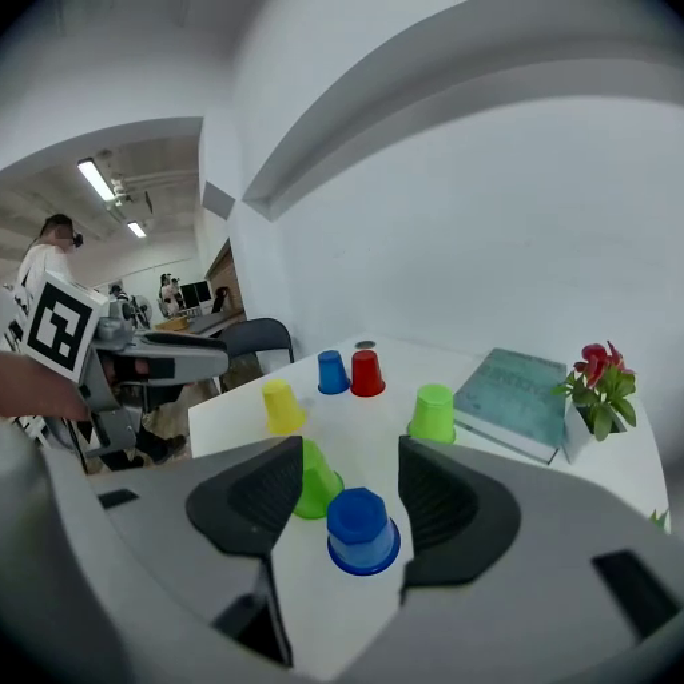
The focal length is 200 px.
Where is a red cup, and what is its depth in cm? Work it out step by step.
Position in the image: (366, 384)
Edges: (368, 350), (368, 396)
Size in pixels = 396 - 350 = 46 px
Actual size: about 9.0 cm
Depth = focal length * actual size / size in pixels = 200 * 9.0 / 46 = 39.1 cm
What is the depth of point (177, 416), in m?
1.653
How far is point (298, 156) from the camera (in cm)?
62.9
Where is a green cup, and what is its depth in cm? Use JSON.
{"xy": [432, 421], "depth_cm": 24.1}
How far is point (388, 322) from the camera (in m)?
0.662
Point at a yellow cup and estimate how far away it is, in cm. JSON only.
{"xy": [286, 417], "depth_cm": 31.8}
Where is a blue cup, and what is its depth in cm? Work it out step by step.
Position in the image: (334, 381)
Edges: (333, 350), (333, 393)
Size in pixels = 393 - 350 = 43 px
Actual size: about 8.9 cm
Depth = focal length * actual size / size in pixels = 200 * 8.9 / 43 = 41.4 cm
